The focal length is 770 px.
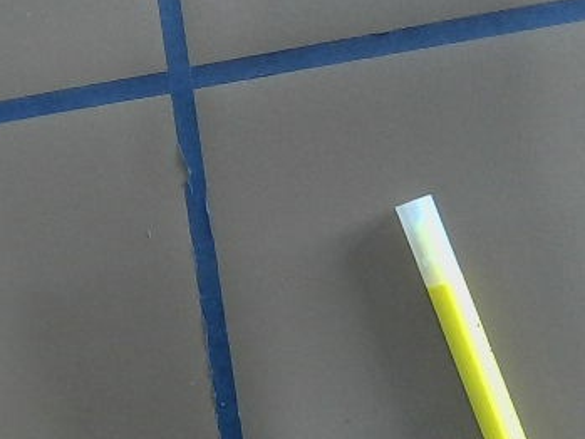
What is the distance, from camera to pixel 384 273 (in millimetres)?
335

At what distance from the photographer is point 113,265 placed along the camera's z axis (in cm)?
34.3

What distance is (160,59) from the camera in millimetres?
341

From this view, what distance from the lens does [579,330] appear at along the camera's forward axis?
12.96 inches

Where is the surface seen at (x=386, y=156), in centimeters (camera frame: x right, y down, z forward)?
(4.0, -2.7, 33.4)

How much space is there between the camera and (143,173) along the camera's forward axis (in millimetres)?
342

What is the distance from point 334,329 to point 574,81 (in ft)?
0.474

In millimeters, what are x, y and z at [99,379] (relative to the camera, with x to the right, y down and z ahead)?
(-86, 71, 344)

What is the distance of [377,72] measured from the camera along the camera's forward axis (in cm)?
33.4

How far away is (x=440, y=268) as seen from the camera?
1.060 feet

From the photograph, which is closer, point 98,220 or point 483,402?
point 483,402

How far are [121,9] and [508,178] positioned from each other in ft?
0.606

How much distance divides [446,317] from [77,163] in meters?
0.174

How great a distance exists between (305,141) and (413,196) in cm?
5.2

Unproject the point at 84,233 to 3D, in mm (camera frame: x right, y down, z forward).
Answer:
(-93, 6, 344)

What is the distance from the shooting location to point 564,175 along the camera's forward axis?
0.329 metres

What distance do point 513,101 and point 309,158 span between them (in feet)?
0.291

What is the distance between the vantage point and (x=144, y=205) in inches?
13.46

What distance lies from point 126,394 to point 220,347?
1.87 inches
